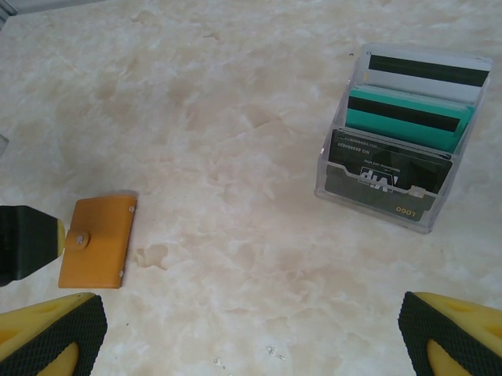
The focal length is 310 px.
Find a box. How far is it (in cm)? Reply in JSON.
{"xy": [393, 149], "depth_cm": 24.4}
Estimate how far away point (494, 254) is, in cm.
24.3
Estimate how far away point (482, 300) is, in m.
0.235
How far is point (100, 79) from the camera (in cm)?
47.3
